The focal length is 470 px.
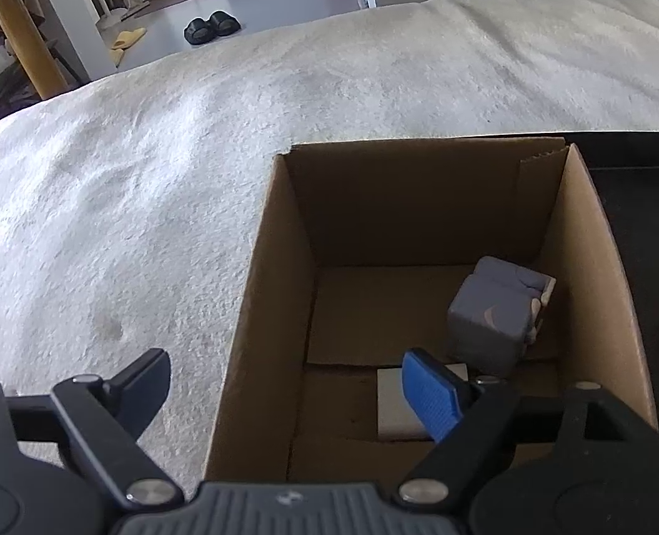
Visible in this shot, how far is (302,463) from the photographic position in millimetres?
216

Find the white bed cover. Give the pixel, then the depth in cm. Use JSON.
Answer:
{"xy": [107, 204], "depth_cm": 41.8}

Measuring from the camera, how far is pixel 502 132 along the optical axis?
37.0cm

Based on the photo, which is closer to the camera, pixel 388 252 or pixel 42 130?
pixel 388 252

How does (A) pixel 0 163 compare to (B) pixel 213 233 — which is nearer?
(B) pixel 213 233

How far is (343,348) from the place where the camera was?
0.251 m

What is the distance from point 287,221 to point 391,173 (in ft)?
0.189

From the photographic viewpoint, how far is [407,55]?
1.625 feet

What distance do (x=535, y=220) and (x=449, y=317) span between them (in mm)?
80

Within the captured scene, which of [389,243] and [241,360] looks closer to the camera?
[241,360]

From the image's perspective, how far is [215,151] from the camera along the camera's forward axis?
44.4cm

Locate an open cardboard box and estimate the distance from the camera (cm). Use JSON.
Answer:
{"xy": [275, 266], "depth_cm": 20.6}

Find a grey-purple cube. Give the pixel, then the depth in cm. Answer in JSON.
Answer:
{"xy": [494, 323], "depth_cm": 20.0}

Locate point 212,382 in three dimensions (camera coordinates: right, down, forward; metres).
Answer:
(-0.068, 0.069, 0.263)

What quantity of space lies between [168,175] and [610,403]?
427mm

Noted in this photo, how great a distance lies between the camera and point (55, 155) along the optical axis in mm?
524

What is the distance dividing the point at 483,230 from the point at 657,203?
16.1 centimetres

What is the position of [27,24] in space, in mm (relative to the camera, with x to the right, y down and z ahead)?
(-670, -546, 771)

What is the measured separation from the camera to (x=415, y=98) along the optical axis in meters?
0.435

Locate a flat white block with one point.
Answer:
(397, 404)

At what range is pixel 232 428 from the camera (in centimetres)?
15.0
